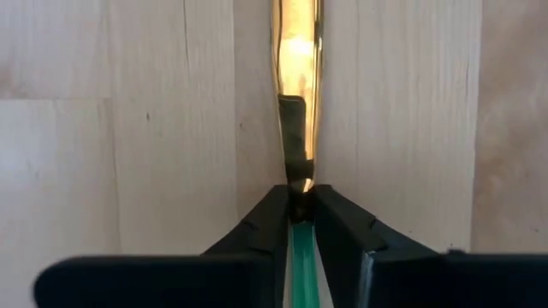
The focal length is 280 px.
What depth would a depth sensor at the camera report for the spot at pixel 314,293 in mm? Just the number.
99
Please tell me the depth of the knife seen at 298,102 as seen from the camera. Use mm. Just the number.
91
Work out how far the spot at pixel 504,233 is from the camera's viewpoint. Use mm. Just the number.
103
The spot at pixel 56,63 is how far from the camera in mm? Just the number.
95
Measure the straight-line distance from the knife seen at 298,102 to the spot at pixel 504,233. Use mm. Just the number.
92
